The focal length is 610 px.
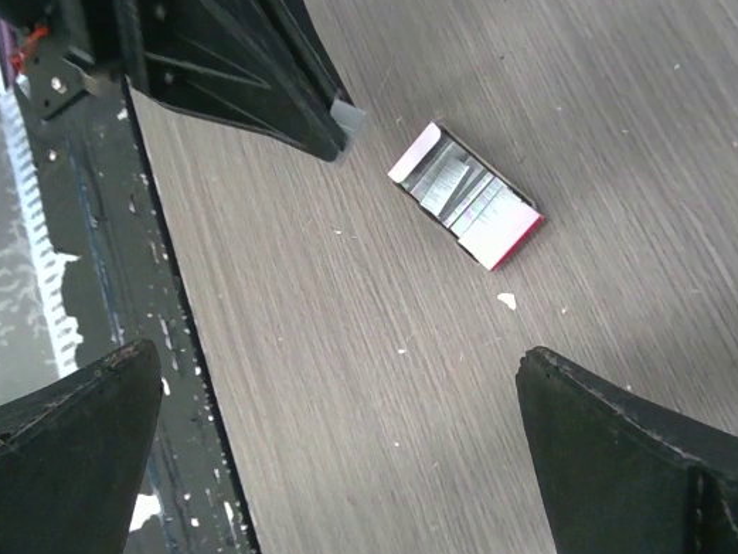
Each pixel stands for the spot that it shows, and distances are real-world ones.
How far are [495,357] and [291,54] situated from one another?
173 millimetres

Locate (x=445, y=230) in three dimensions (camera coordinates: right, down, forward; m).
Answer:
(0.039, -0.024, 0.320)

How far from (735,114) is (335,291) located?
8.33 inches

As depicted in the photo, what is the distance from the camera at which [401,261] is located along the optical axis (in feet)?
1.097

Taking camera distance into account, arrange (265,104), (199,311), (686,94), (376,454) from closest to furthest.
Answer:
(265,104) → (686,94) → (376,454) → (199,311)

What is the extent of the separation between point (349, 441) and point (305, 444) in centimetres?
2.9

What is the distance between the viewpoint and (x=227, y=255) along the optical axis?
0.386 m

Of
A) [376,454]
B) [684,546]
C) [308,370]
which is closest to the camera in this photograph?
[684,546]

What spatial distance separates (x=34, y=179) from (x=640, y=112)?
429mm

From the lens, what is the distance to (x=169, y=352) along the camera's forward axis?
39.9 centimetres

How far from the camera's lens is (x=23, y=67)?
48.2 cm

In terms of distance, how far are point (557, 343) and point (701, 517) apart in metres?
0.227

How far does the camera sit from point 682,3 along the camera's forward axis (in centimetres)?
28.4

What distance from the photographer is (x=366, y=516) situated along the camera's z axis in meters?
0.331

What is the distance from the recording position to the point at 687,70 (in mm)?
281

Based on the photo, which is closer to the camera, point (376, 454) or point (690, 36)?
point (690, 36)

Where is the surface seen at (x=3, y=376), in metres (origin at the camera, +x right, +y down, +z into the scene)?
(-0.288, 0.078, 0.469)

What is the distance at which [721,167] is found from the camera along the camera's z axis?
27.2cm

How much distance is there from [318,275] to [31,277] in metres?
0.254

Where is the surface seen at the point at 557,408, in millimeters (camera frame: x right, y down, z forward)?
(38, 26, 123)

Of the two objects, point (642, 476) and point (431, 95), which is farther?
point (431, 95)

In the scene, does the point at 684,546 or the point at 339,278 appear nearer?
the point at 684,546

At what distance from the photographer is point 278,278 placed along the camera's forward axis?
1.207 ft
